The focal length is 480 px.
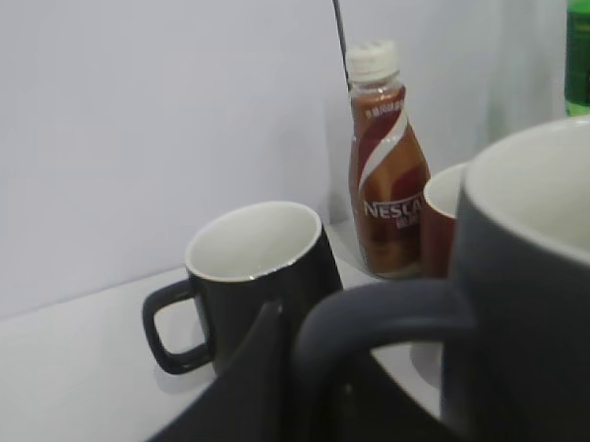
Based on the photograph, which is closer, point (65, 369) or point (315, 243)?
point (315, 243)

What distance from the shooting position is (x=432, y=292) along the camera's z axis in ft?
0.276

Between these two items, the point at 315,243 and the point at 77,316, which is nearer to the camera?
the point at 315,243

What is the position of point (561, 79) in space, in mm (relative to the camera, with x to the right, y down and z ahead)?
(235, -125, 429)

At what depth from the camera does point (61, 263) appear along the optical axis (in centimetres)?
40.4

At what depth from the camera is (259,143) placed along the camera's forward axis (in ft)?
1.301

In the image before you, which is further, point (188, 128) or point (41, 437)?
point (188, 128)

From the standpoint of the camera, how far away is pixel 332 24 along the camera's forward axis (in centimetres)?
36.7

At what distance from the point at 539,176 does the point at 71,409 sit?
0.990 ft

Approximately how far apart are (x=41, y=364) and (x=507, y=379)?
35.2 cm

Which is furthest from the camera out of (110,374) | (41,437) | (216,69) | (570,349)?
(216,69)

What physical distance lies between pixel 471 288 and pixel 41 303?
1.363 feet

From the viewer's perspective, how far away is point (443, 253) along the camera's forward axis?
0.262 meters

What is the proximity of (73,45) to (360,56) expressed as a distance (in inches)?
7.89

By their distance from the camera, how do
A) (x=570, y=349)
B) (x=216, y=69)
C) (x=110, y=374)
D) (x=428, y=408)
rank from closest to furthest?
(x=570, y=349)
(x=428, y=408)
(x=110, y=374)
(x=216, y=69)

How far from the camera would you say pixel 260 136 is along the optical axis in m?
0.394

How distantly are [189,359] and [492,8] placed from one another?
0.349 meters

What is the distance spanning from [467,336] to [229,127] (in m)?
0.327

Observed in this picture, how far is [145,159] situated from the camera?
381 millimetres

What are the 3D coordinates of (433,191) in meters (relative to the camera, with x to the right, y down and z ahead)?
(0.081, -0.018, 0.284)

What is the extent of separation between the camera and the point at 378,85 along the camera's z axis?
296 millimetres

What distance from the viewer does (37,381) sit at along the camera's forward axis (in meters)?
0.333

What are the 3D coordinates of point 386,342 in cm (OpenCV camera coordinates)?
(1.5, 2.0, 8.1)
